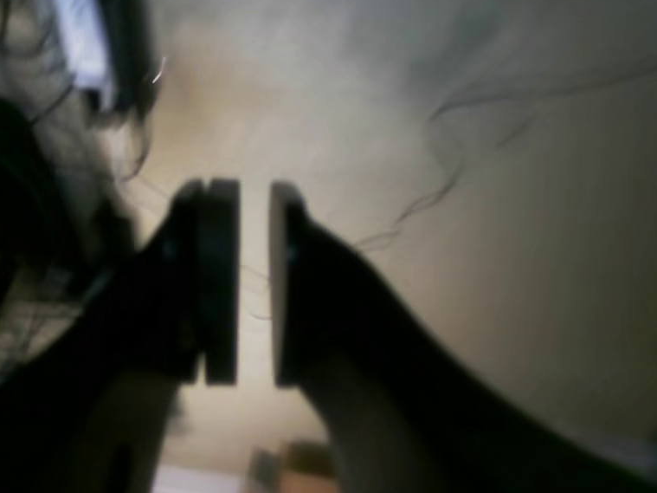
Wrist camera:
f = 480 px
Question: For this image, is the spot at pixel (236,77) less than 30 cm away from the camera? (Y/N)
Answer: Y

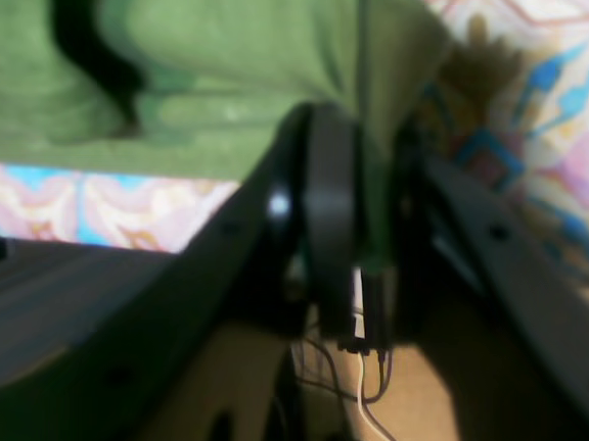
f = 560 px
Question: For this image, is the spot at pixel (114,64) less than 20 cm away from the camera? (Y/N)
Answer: Y

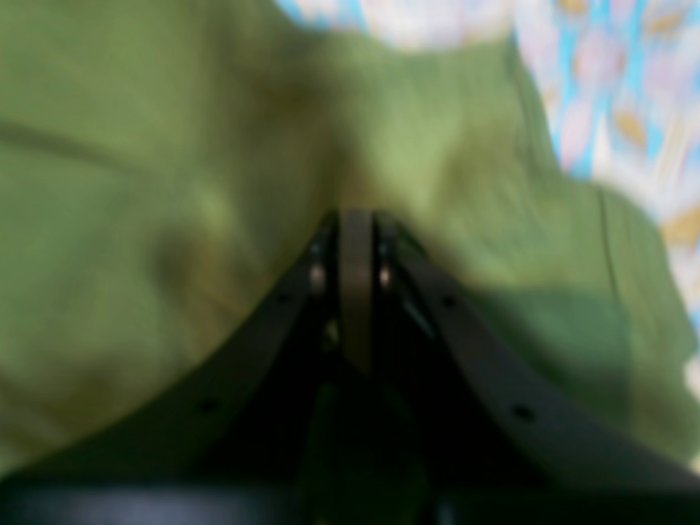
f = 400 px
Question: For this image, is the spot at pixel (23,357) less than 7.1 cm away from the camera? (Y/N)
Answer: N

